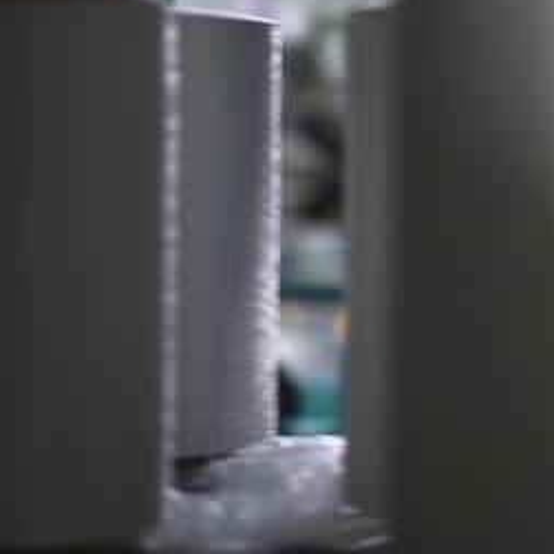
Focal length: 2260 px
- I'd like the real length of the white thread spool located at (226, 235), please.
- 147 mm
- Report the depth value at the white thread spool located at (226, 235).
- 764 mm
